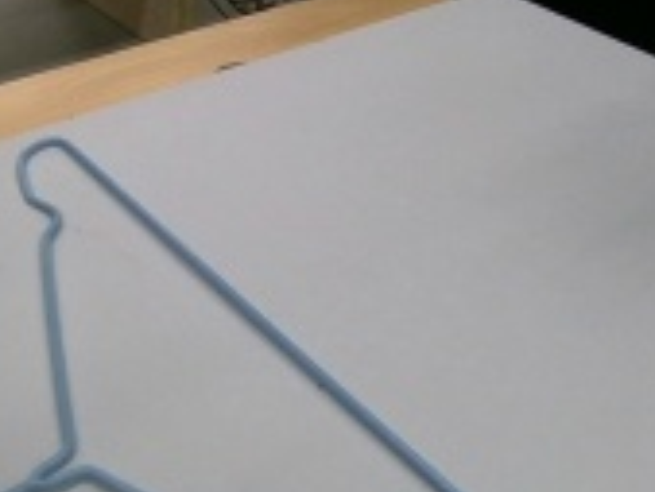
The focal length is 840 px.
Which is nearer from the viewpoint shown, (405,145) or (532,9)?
(405,145)

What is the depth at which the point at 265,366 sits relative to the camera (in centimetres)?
34.9

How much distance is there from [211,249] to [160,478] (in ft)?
0.434

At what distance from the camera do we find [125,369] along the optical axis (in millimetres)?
338

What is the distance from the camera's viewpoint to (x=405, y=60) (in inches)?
23.18

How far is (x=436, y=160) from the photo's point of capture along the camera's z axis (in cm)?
48.9

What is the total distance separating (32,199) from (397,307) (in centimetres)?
19.1

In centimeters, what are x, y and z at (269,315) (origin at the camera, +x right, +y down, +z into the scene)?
(-2.6, 3.1, 37.3)

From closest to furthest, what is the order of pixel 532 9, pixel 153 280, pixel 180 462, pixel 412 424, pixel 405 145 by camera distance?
pixel 180 462
pixel 412 424
pixel 153 280
pixel 405 145
pixel 532 9

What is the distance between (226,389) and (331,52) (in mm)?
320

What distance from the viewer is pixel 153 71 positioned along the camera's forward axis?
572 millimetres

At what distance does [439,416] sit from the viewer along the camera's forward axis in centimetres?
33.8

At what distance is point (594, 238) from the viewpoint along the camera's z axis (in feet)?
1.465

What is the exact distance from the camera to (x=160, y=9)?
174.0 centimetres

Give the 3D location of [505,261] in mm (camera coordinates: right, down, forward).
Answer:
(87, 7, 423)

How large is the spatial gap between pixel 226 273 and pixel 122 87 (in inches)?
8.63

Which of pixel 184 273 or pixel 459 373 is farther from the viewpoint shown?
pixel 184 273

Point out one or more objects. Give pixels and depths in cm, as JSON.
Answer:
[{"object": "white sheet", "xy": [525, 180], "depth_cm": 48.4}]
